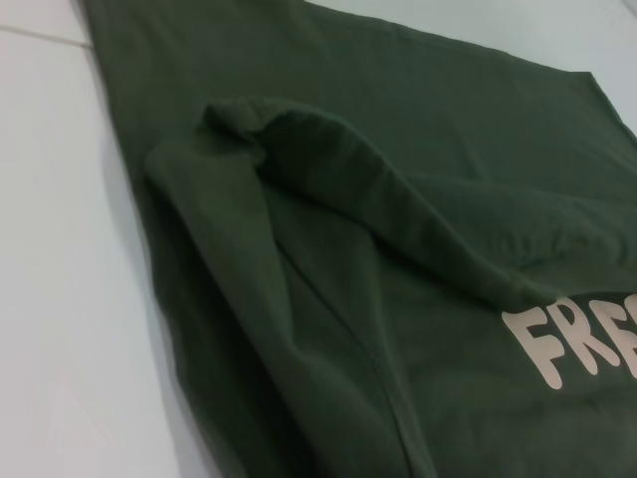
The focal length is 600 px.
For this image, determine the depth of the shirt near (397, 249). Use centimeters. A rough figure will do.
Approx. 28 centimeters.
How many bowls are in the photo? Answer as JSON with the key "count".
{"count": 0}
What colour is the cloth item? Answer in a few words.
Dark green
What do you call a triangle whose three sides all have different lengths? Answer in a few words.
A scalene triangle
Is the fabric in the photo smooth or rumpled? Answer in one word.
Rumpled
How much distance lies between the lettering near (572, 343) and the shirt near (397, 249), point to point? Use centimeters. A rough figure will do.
Approx. 11 centimeters.
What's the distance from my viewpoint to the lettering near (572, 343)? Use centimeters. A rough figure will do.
Approx. 31 centimeters.
